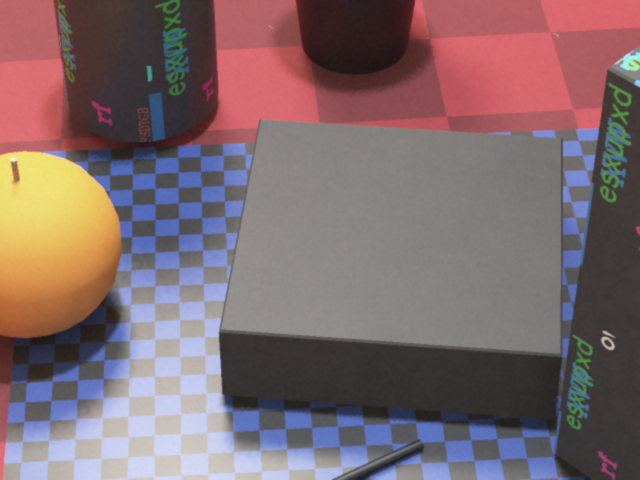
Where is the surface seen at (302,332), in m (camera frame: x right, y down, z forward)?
(-0.006, 0.034, 0.650)

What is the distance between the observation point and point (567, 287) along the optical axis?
0.717m

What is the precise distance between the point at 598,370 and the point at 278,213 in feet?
0.493

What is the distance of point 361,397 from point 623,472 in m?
0.101

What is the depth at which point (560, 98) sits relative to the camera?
0.805 metres

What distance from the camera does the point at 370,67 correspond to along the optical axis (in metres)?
0.815

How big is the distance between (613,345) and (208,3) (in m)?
0.249

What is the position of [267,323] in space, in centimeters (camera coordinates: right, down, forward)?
(-1.9, 3.0, 65.3)

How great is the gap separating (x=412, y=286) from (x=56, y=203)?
0.135 meters

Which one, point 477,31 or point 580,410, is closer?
point 580,410

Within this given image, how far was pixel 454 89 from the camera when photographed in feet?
2.655

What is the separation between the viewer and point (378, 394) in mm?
666

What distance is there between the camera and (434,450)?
0.657 meters

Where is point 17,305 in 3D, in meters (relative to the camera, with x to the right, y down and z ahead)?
(-0.111, 0.024, 0.658)

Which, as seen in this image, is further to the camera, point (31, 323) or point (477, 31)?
point (477, 31)

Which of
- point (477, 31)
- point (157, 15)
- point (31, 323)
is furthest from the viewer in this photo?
point (477, 31)

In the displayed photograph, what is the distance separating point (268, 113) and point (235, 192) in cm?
5.5

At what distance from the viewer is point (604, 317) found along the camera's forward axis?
0.593 metres

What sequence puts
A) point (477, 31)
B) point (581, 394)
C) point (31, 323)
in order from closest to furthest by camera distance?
point (581, 394), point (31, 323), point (477, 31)

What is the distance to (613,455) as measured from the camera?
629 millimetres

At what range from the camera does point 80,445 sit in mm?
658

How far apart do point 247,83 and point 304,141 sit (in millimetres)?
95

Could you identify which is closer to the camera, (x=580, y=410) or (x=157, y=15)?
(x=580, y=410)
